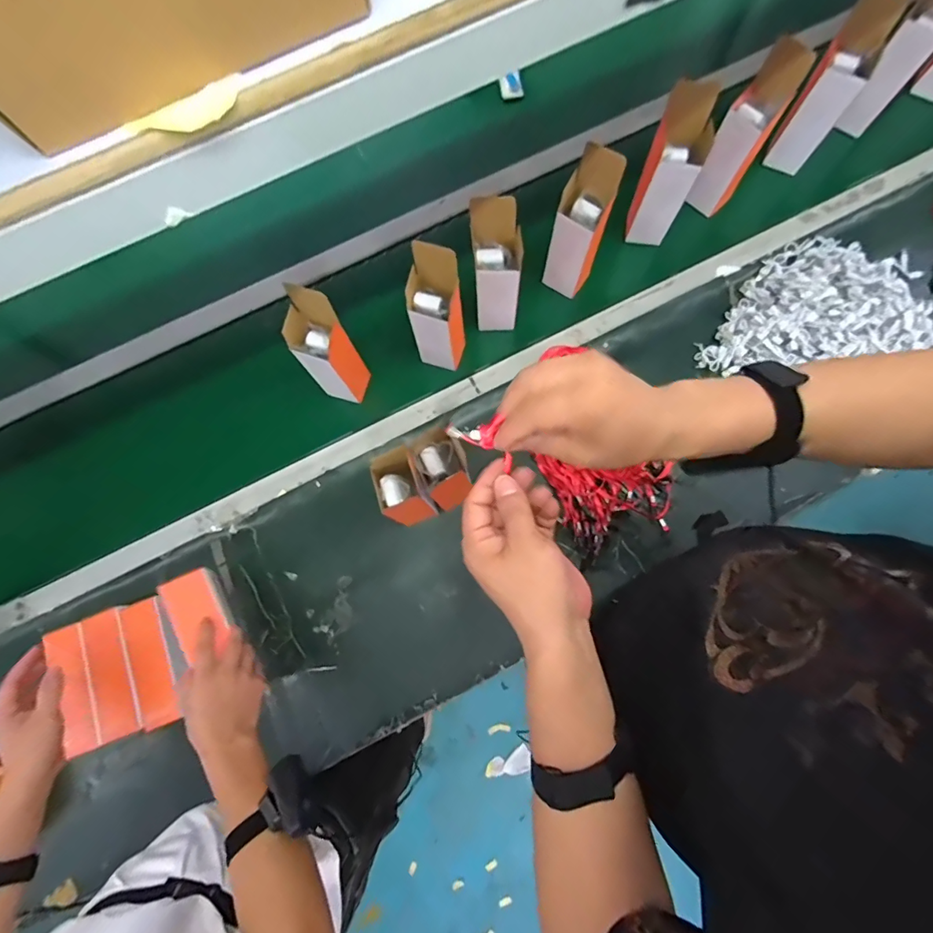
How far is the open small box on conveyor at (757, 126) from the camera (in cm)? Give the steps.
Endpoints: (800, 40), (695, 209)
True span ~ 32.5 cm
Span in pixels = sqrt((800 - 695)**2 + (209 - 40)**2) = 199 px
Focal length ~ 470 px
Distance = focal length * true span / span in pixels = 470 * 32.5 / 199 = 76.8 cm
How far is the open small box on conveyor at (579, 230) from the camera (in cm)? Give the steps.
Endpoints: (606, 147), (555, 291)
True span ~ 24.1 cm
Span in pixels = sqrt((606 - 555)**2 + (291 - 147)**2) = 153 px
Distance = focal length * true span / span in pixels = 470 * 24.1 / 153 = 74.0 cm
